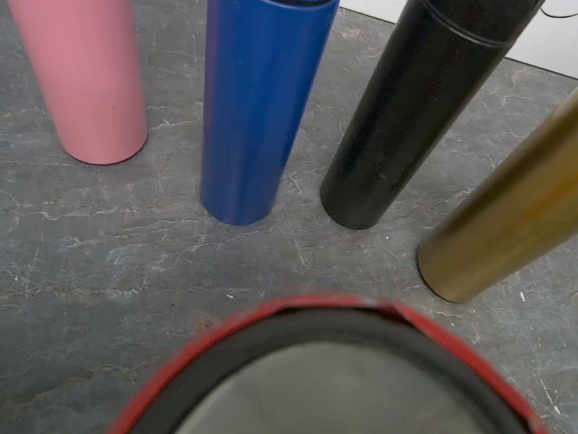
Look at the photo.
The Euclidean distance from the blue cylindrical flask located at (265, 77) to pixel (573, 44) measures 0.658 meters.
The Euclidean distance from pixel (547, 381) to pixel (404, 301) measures 0.139 meters.
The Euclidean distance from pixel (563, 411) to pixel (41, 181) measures 0.451 meters.
